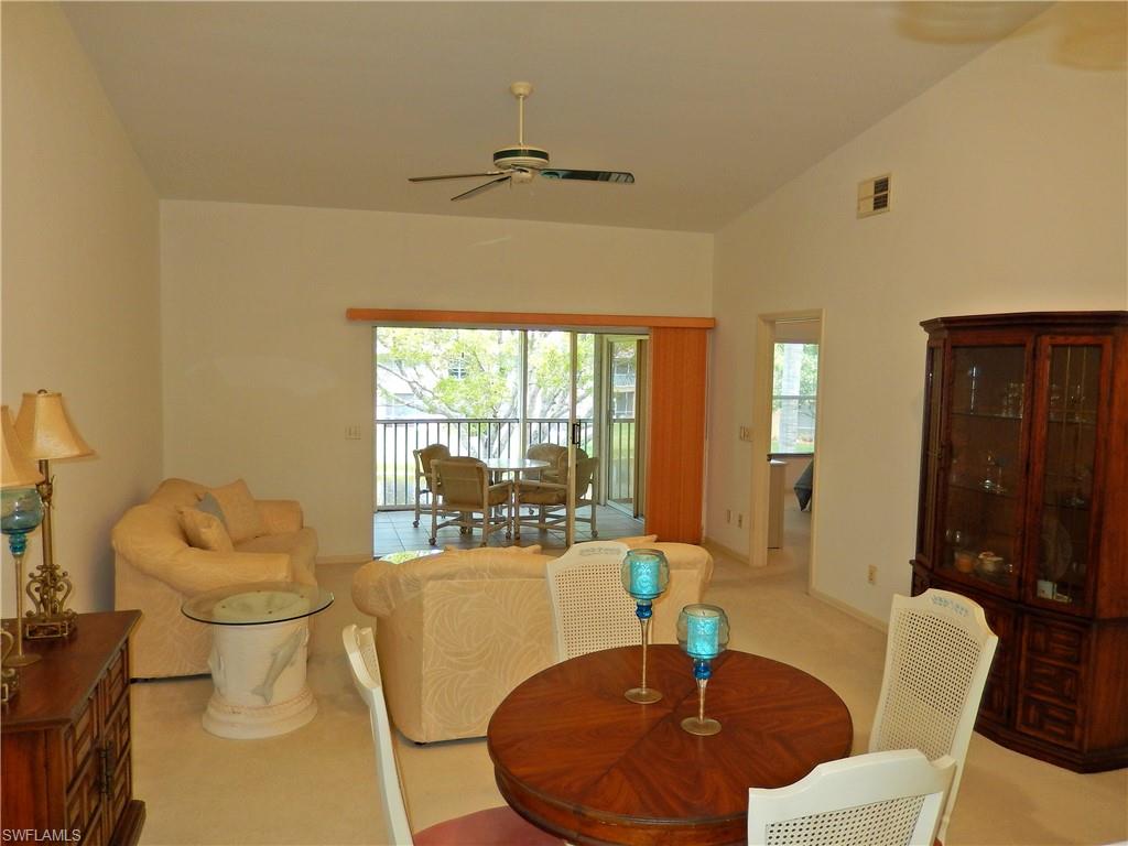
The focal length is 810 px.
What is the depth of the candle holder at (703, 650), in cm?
216.3
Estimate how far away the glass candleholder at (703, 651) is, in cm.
216.3
